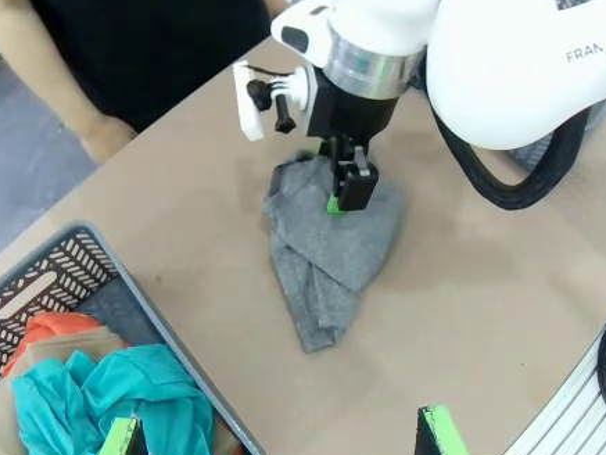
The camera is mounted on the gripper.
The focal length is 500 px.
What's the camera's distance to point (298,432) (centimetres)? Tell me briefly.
Relative to the camera, point (298,432) sits at a depth of 49.0cm.
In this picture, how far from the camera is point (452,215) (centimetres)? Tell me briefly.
Point (452,215) is at a depth of 57.7cm.
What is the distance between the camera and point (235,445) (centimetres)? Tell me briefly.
The distance from the camera to point (235,445) is 43.4cm.
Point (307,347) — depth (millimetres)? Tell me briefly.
The camera is separated from point (307,347) by 516mm.
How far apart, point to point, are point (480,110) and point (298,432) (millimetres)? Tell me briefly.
Point (298,432) lies at a distance from point (480,110) of about 370mm.
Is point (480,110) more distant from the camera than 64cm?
No
